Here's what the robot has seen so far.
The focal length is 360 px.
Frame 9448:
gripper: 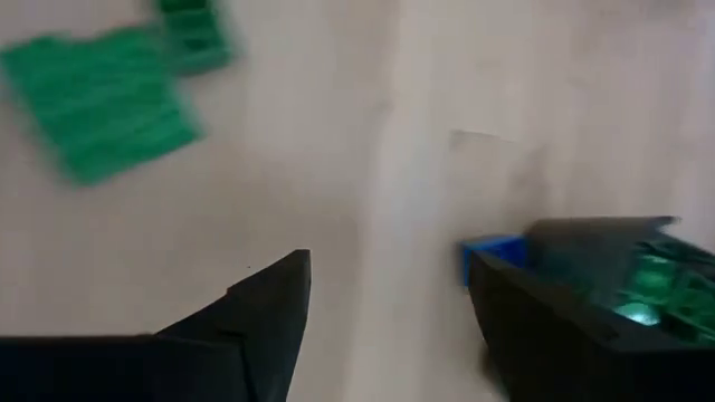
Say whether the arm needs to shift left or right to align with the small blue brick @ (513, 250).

right

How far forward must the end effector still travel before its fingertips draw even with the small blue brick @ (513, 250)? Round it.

about 11 cm

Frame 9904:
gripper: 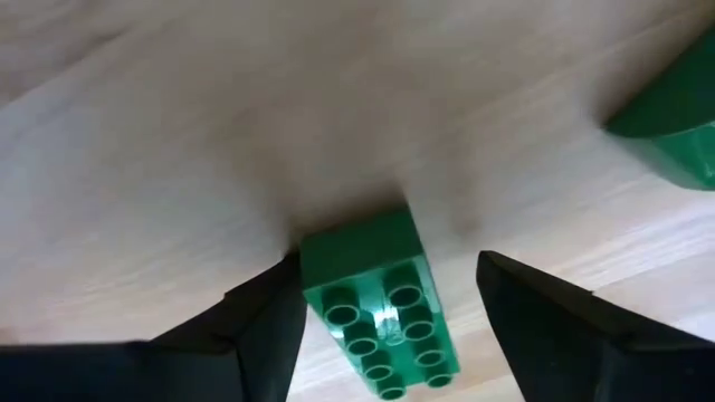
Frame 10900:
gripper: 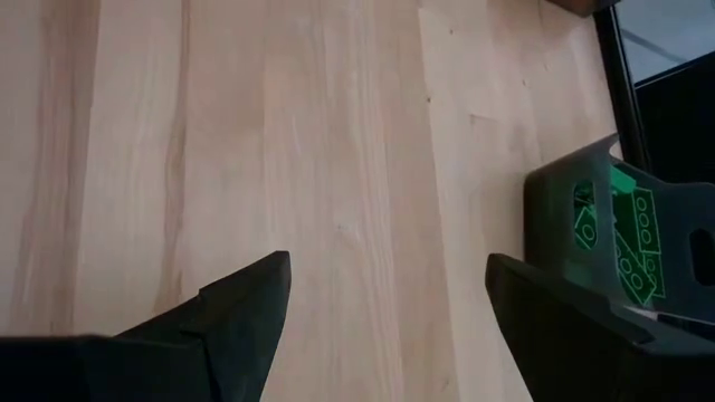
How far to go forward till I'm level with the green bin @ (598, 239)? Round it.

about 15 cm

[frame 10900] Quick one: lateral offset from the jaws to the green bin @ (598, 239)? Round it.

17 cm to the right

